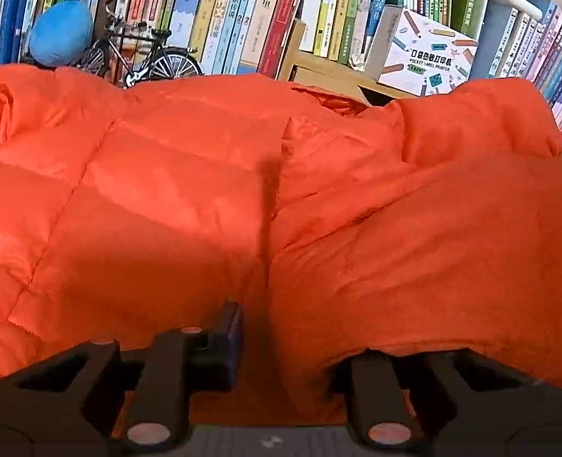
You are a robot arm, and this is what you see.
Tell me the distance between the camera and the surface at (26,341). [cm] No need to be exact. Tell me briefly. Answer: 12 cm.
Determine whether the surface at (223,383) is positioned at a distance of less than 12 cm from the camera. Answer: Yes
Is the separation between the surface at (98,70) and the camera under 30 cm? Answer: No
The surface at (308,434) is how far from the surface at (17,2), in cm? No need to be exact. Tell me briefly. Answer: Estimated: 50 cm.
